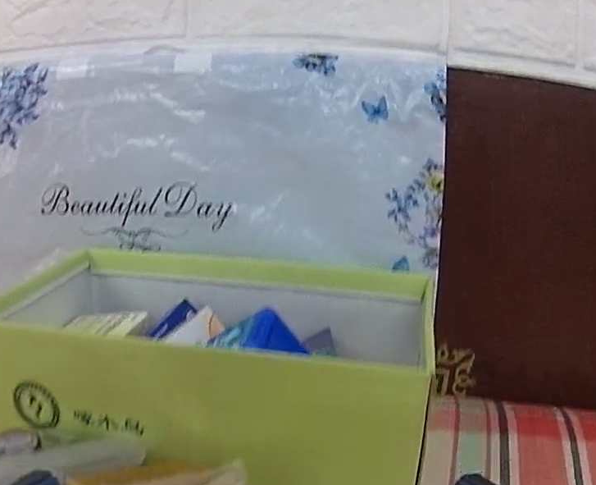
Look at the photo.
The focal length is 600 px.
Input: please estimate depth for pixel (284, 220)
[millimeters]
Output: I'd estimate 454 millimeters.
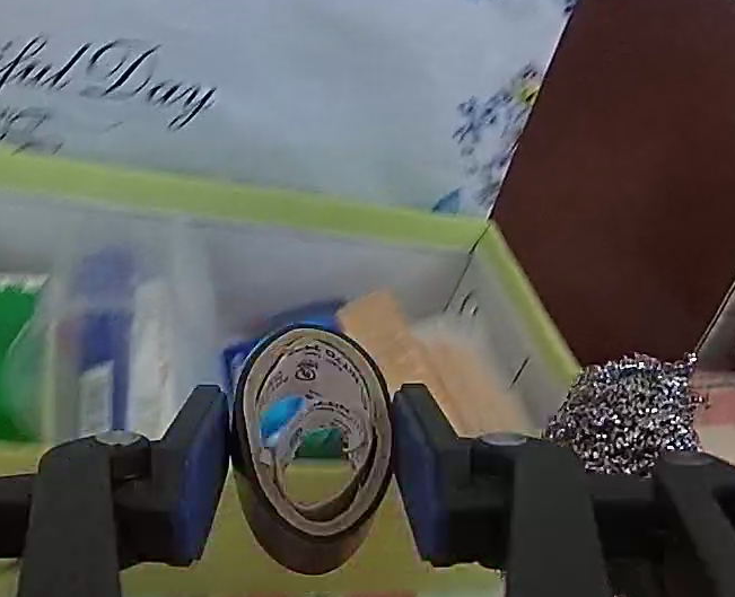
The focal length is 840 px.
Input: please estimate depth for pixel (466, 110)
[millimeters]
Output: I'd estimate 386 millimeters.
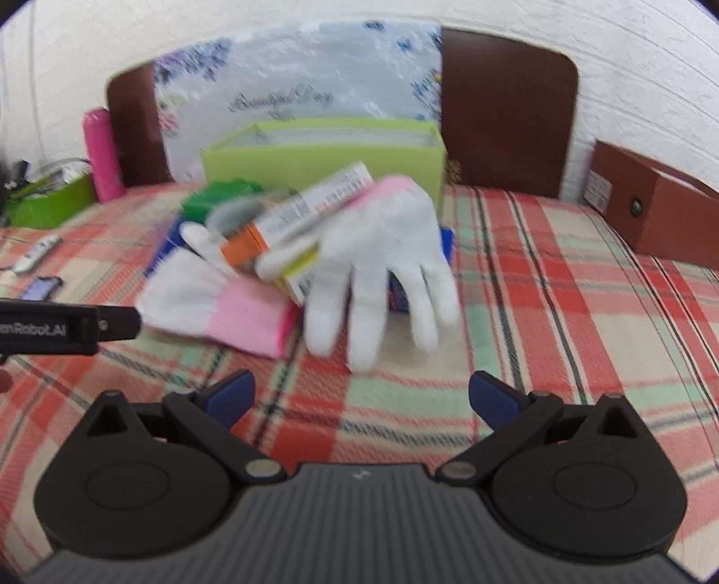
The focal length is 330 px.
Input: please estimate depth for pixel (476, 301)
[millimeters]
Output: I'd estimate 267 millimeters.
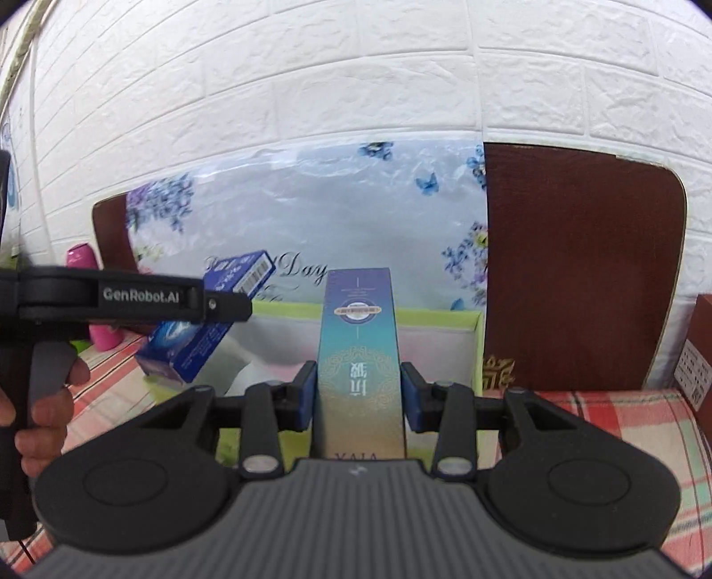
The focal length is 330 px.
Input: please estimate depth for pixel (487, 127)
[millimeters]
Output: I'd estimate 251 millimeters.
